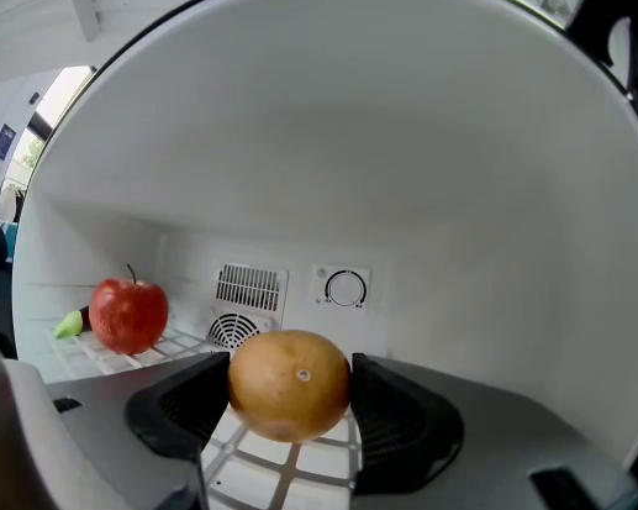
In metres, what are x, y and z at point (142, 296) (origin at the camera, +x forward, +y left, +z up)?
(0.116, 0.151, -0.036)

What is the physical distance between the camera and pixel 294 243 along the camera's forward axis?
21.7cm

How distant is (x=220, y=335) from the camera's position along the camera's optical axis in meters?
0.20

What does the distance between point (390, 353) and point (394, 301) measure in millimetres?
57

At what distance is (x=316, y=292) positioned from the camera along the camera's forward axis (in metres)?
0.21

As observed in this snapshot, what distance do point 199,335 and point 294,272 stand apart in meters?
0.16

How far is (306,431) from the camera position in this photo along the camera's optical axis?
64mm

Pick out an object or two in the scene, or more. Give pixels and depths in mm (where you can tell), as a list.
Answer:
- fridge shelf [263, 473]
- orange [290, 382]: 65 mm
- apple [128, 313]: 101 mm

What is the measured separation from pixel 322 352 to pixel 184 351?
0.573 feet

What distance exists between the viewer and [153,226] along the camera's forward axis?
0.700 feet

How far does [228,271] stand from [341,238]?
0.15m

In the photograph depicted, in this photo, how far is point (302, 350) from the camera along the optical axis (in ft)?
0.25

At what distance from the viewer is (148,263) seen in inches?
8.38

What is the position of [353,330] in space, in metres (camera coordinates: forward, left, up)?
(0.197, -0.039, -0.082)

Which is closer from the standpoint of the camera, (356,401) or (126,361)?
(356,401)

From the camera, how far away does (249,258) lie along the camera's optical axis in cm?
22.1

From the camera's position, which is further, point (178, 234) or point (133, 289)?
point (178, 234)
